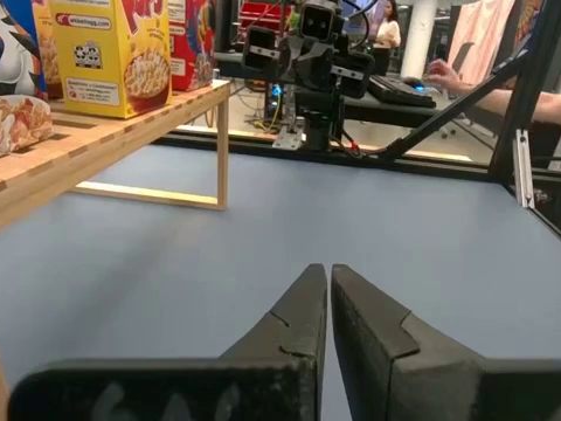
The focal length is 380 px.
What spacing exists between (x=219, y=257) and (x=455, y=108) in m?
0.52

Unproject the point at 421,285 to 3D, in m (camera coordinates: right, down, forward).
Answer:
(0.154, 0.082, 0.406)

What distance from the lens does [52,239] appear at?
0.44 m

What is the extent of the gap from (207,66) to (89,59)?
0.18 metres

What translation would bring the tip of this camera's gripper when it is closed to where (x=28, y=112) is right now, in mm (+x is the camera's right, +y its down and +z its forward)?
(-134, -67, 75)

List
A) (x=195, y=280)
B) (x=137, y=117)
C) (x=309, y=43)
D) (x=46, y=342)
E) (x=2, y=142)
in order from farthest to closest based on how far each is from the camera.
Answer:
(x=309, y=43) → (x=195, y=280) → (x=46, y=342) → (x=137, y=117) → (x=2, y=142)

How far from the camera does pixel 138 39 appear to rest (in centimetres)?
25.1

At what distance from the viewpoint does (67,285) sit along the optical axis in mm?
371

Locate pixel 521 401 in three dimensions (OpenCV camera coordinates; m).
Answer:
(0.023, 0.018, 0.035)

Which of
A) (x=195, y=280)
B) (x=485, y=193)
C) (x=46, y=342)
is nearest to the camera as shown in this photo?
(x=46, y=342)

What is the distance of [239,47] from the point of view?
125.4 cm

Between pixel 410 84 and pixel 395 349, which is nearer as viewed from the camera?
pixel 395 349

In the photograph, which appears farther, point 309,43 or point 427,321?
point 309,43

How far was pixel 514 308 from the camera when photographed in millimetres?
381

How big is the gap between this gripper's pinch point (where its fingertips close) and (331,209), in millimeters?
457

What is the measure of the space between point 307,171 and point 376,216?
19.6 centimetres

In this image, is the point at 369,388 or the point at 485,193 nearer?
the point at 369,388

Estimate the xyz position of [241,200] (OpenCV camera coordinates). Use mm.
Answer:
(-57, -14, 563)

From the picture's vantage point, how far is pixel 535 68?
63.4 cm

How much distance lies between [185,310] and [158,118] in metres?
0.17

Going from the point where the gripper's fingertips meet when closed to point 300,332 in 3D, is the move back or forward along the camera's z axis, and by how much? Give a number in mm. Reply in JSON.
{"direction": "back", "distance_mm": 43}

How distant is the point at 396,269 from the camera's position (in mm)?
431

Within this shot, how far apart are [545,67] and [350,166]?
0.37 metres

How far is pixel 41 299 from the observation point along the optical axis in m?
0.35

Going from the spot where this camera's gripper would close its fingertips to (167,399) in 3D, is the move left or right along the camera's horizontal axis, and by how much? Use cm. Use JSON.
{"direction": "left", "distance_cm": 2.5}

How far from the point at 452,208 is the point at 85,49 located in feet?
1.80

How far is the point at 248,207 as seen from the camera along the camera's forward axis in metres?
0.55
